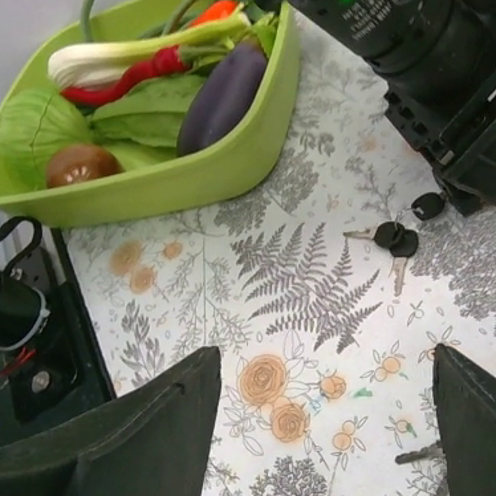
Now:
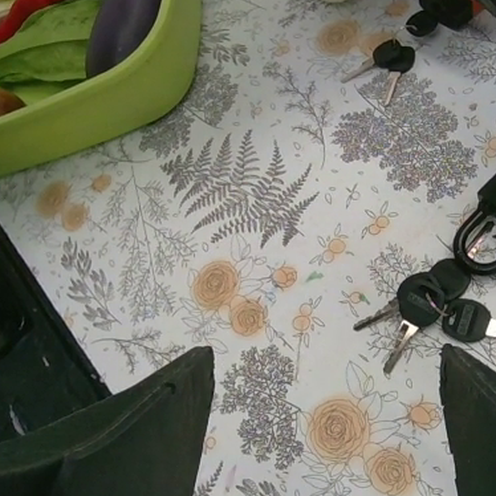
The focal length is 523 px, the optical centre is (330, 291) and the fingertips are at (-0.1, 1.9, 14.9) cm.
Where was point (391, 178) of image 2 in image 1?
[459, 302]
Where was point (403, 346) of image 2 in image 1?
[445, 494]
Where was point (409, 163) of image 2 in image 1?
[480, 289]
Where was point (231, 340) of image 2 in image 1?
[268, 443]
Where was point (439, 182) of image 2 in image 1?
out of view
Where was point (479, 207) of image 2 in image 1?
out of view
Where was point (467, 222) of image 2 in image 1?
out of view
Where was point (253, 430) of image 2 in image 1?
out of view
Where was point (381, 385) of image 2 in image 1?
out of view
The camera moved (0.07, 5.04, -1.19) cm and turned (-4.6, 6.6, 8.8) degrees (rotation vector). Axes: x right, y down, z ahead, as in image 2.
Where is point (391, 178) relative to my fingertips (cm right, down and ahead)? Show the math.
Match in image 1: (459, 302)
Lens distortion: small
Without the rotation = (459, 302) rotated by (4.6, -6.6, -8.8) degrees = (394, 245)
Parallax in y = 245 - 178 = 67 px
Pixels from centre = 245 - 291 = -46 px
Depth = (focal length * move down - pixels from centre * move ahead) / parallax = (523 * 5.04 - (-46) * (-1.19)) / 67 = (2635.92 - 54.74) / 67 = 2581.18 / 67 = 38.5 cm
Right of the camera = (x - centre x) * depth / focal length = (391 - 330) * 38.5 / 523 = 4.5 cm
Down from the camera = (y - centre y) * depth / focal length = (178 - 291) * 38.5 / 523 = -8.3 cm
Offset = (right, down, depth) - fingertips = (4.5, -8.3, 38.5) - (-0.1, 1.9, 14.9) = (4.6, -10.2, 23.6) cm
Between the fingers? no
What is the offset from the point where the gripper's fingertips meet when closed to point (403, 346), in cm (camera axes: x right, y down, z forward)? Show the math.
Match in image 1: (445, 494)
Lens distortion: small
Without the rotation = (445, 494) rotated by (4.6, -6.6, -8.8) degrees = (406, 429)
Parallax in y = 429 - 346 = 83 px
Pixels from centre = 429 - 291 = 138 px
Depth = (focal length * move down - pixels from centre * move ahead) / parallax = (523 * 5.04 - 138 * (-1.19)) / 83 = (2635.92 - (-164.22)) / 83 = 2800.14 / 83 = 33.7 cm
Right of the camera = (x - centre x) * depth / focal length = (403 - 330) * 33.7 / 523 = 4.7 cm
Down from the camera = (y - centre y) * depth / focal length = (346 - 291) * 33.7 / 523 = 3.5 cm
Offset = (right, down, depth) - fingertips = (4.7, 3.5, 33.7) - (-0.1, 1.9, 14.9) = (4.8, 1.6, 18.8) cm
Between the fingers? no
